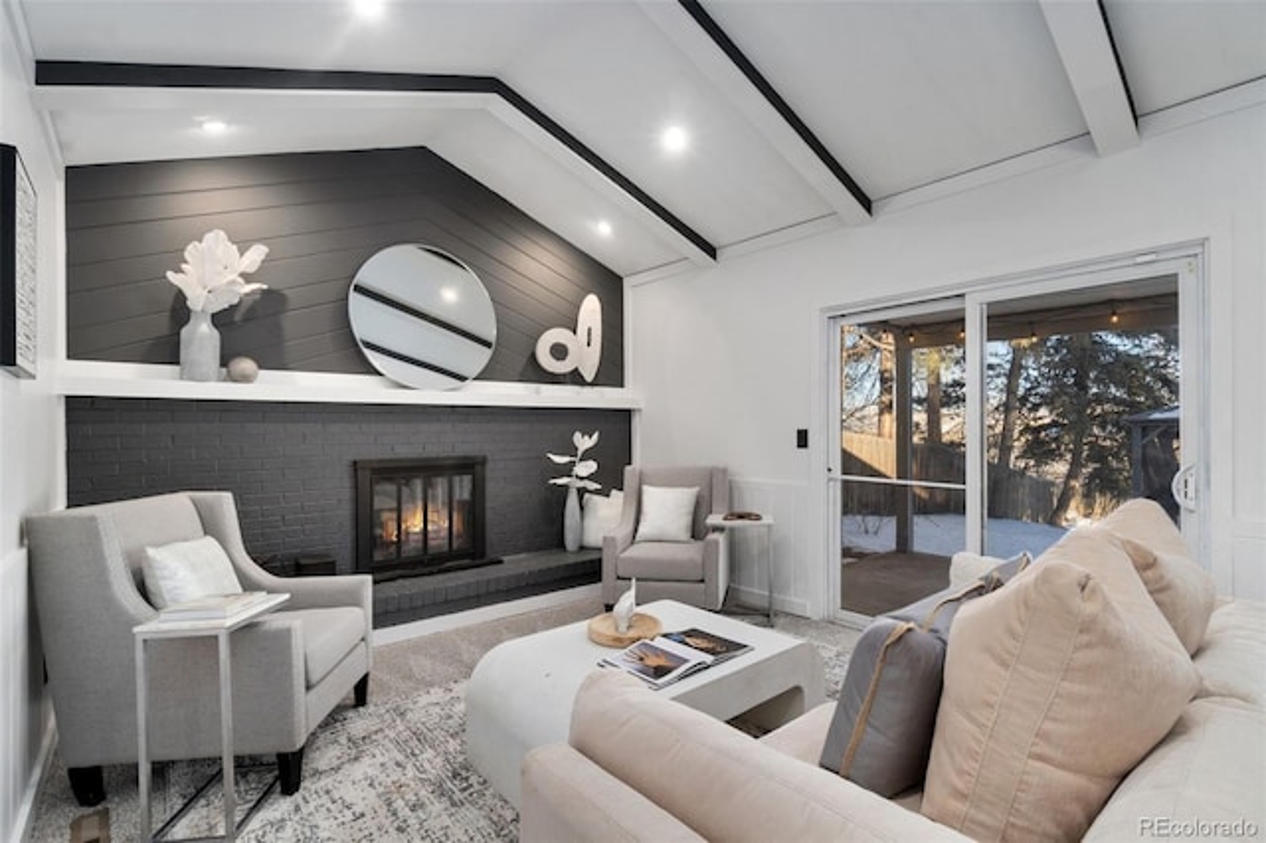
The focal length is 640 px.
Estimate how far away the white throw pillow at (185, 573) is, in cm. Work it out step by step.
Edges: (144, 586), (234, 567)
Real size ≈ 32.7 cm
Size in pixels = sqrt((234 - 144)^2 + (586 - 567)^2) = 92 px
Depth = focal length * real size / size in pixels = 640 * 32.7 / 92 = 227.5 cm
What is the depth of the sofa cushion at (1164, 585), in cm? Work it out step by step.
Edges: (1111, 512), (1204, 641)
Real size ≈ 31.5 cm
Size in pixels = sqrt((1204 - 1111)^2 + (641 - 512)^2) = 159 px
Depth = focal length * real size / size in pixels = 640 * 31.5 / 159 = 126.8 cm
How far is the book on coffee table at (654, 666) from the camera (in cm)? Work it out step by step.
Edges: (598, 663), (710, 656)
Real size ≈ 35.9 cm
Size in pixels = sqrt((710 - 598)^2 + (663 - 656)^2) = 112 px
Depth = focal length * real size / size in pixels = 640 * 35.9 / 112 = 205.1 cm
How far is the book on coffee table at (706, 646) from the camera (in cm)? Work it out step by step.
Edges: (664, 633), (737, 657)
Real size ≈ 26.5 cm
Size in pixels = sqrt((737 - 664)^2 + (657 - 633)^2) = 77 px
Depth = focal length * real size / size in pixels = 640 * 26.5 / 77 = 220.3 cm
